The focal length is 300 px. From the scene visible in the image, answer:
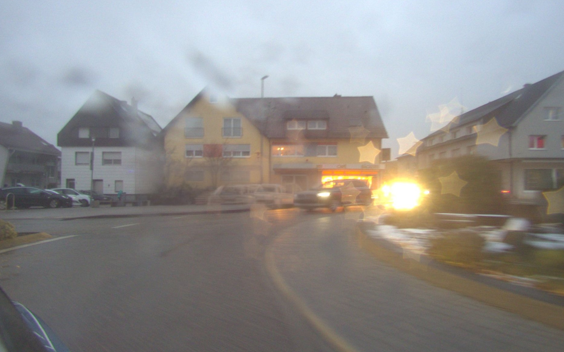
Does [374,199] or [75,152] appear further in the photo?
[75,152]

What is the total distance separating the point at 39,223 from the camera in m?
11.8

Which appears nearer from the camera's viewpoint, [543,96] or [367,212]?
[367,212]

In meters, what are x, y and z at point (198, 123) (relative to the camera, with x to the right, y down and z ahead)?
(-9.03, -5.59, 32.88)

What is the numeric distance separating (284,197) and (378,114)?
13984 millimetres

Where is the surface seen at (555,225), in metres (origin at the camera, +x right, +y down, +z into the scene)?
(5.60, 0.98, 6.21)

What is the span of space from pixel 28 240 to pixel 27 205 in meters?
14.7

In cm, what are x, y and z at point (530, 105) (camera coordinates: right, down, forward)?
(2449, -673, 2998)

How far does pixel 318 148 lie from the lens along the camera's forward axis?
3233 cm

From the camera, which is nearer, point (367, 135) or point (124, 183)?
point (367, 135)

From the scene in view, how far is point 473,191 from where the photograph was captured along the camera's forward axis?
8075 millimetres

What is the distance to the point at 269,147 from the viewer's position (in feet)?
106

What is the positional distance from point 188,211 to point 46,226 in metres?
5.68

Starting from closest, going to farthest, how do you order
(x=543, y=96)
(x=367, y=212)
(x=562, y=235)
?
(x=562, y=235), (x=367, y=212), (x=543, y=96)

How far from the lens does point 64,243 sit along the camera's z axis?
24.6ft

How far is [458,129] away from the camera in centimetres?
4164

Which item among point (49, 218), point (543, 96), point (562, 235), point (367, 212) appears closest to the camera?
point (562, 235)

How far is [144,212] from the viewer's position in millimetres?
14728

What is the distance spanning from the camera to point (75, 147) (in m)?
34.7

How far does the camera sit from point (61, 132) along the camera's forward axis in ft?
113

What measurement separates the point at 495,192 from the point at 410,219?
8.71ft

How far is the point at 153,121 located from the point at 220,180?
2103cm

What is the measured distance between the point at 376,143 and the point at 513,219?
83.9ft
